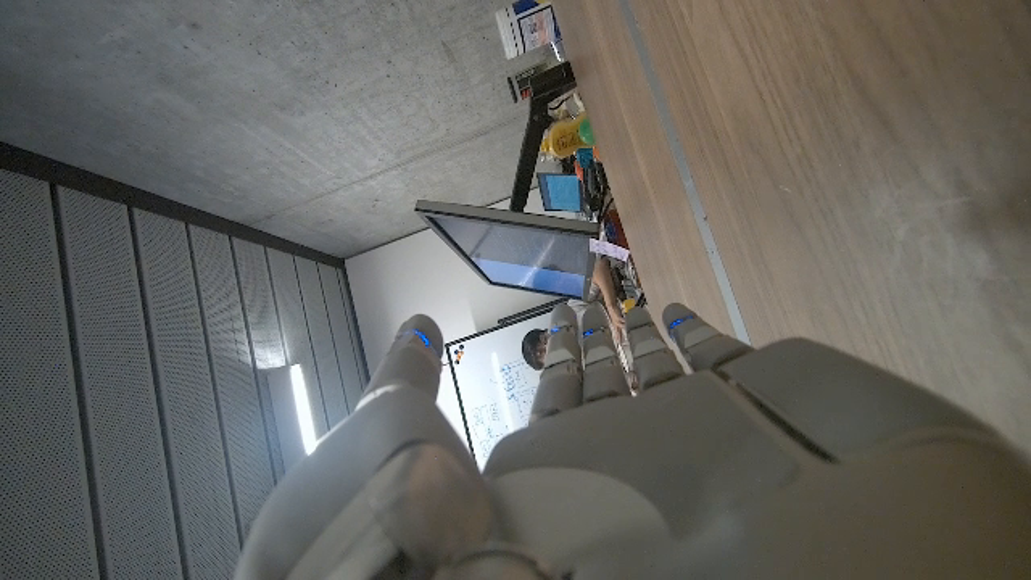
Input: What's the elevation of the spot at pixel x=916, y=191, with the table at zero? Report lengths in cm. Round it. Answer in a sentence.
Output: Relative to the table, the height of the spot at pixel x=916, y=191 is 0 centimeters.
